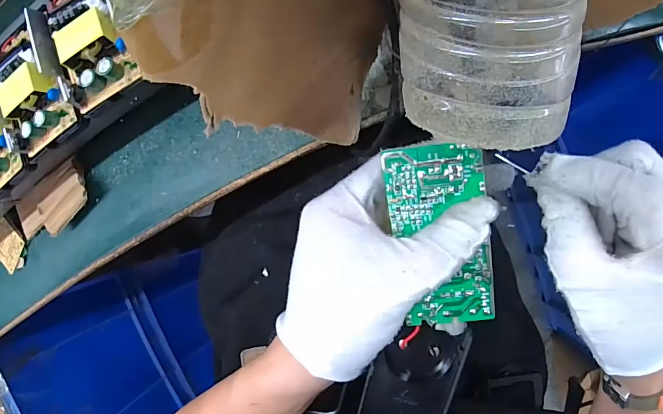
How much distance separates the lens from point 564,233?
0.156 meters

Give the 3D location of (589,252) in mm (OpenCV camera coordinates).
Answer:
(100, 14, 150)

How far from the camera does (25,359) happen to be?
0.428m

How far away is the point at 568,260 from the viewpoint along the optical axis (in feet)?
0.505

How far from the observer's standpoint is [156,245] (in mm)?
858

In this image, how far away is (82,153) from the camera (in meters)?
0.296

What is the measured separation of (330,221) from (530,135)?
10.0cm

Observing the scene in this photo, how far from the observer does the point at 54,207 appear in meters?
0.285

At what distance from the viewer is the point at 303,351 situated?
0.203 metres

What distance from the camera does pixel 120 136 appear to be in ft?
0.968

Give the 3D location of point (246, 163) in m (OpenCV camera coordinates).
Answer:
(-0.055, -0.029, 0.283)

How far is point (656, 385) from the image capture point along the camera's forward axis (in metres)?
0.185

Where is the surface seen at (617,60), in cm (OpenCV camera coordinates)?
(27.2, -15.9, 34.9)
